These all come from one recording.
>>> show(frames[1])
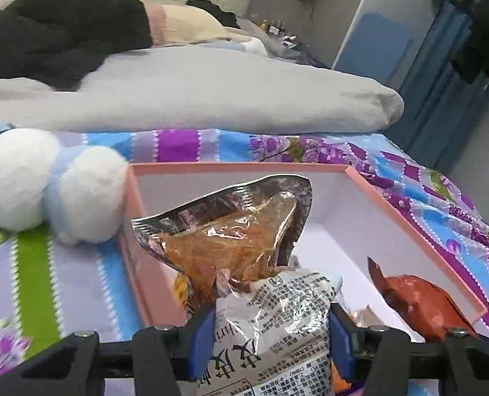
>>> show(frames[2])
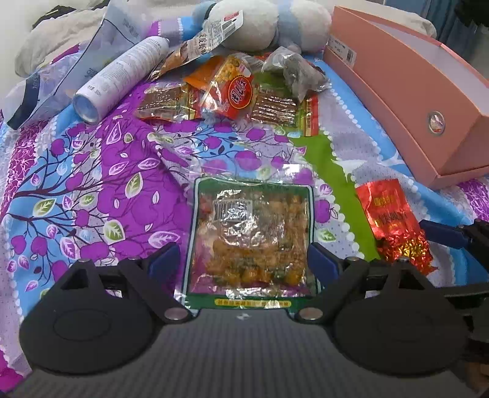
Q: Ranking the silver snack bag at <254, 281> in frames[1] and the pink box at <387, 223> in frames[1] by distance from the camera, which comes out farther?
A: Probably the pink box.
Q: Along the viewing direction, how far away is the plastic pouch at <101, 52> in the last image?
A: Looks like 24.3 cm.
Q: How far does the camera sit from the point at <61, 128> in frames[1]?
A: The point at <61, 128> in frames[1] sits about 53.2 cm away.
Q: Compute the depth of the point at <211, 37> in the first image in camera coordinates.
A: Its depth is about 115.0 cm.
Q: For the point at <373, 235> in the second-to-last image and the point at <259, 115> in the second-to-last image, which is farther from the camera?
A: Looks like the point at <259, 115> in the second-to-last image.
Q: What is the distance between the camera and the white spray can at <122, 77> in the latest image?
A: Estimated at 26.3 cm.
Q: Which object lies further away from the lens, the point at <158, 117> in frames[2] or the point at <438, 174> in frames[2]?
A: The point at <158, 117> in frames[2], by depth.
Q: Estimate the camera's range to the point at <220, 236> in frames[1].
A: Roughly 18.3 cm from the viewpoint.
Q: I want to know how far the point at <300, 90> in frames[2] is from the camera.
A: 26.4 cm or so.
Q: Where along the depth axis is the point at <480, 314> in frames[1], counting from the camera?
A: Depth: 34.1 cm.
